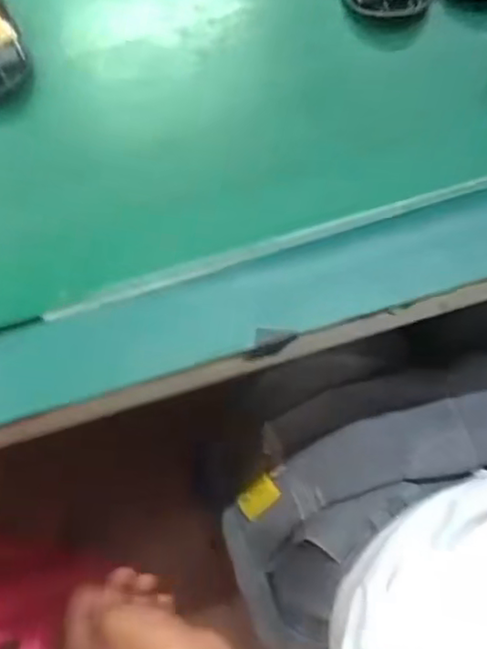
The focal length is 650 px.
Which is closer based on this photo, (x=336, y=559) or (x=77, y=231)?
(x=336, y=559)

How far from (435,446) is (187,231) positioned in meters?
0.278

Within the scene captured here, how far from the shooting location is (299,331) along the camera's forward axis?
1.223 ft

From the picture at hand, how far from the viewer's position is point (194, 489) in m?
1.020

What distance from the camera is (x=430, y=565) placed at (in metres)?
0.440

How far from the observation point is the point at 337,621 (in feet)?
1.526

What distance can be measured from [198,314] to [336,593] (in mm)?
240

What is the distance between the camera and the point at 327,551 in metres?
0.482

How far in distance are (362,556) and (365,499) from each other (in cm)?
4.0

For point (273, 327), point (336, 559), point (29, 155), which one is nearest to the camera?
point (273, 327)

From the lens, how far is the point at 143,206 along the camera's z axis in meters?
0.578

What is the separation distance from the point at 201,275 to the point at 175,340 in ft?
0.145

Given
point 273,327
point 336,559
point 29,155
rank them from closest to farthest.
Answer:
point 273,327
point 336,559
point 29,155

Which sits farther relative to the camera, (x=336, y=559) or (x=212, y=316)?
(x=336, y=559)

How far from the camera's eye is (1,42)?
427 mm

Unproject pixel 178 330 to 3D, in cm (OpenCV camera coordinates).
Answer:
(-3.8, 0.3, 37.1)

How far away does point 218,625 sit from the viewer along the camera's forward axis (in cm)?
101.9

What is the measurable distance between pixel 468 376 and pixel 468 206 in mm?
220

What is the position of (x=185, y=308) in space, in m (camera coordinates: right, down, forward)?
(-0.034, -0.009, 0.374)

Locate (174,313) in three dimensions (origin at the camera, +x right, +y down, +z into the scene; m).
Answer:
(-0.040, -0.007, 0.374)

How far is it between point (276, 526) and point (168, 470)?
480mm

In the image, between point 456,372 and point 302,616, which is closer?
point 302,616

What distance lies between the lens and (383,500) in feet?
1.608
